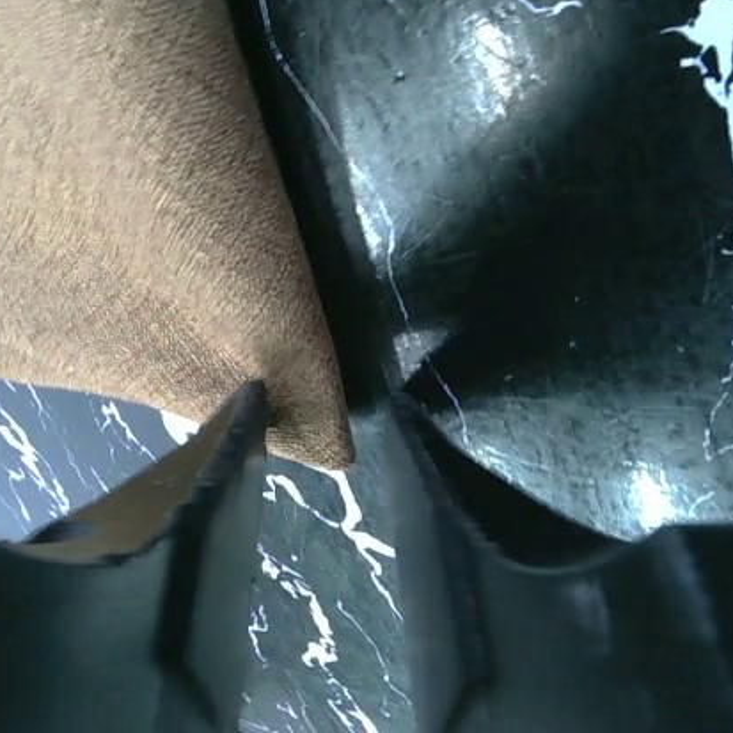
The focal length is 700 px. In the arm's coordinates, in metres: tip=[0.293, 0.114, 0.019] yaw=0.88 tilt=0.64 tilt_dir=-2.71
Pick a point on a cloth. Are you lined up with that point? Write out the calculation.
Cloth: at (41, 199)
Spot straight below the gripper: (318, 405)
Gap right in the image: about -0.077 m
Gap up in the image: about 0.030 m
Image right, in the arm's axes = (cos(yaw), sin(yaw)) = (cos(0.88), sin(0.88)) = (0.637, 0.771)
Image up, in the arm's axes = (-sin(yaw), cos(yaw)) = (-0.771, 0.637)
Move = gap right * image right + gap up * image up = -0.077 * (0.637, 0.771) + 0.030 * (-0.771, 0.637) = (-0.072, -0.040) m
Goal = tip + move = (0.293, 0.114) + (-0.072, -0.040) = (0.221, 0.074) m
Distance to move = sqrt((-0.072)^2 + (-0.040)^2) = 0.082 m
Lined up (within 0.02 m)? 0.082 >= 0.02, so no
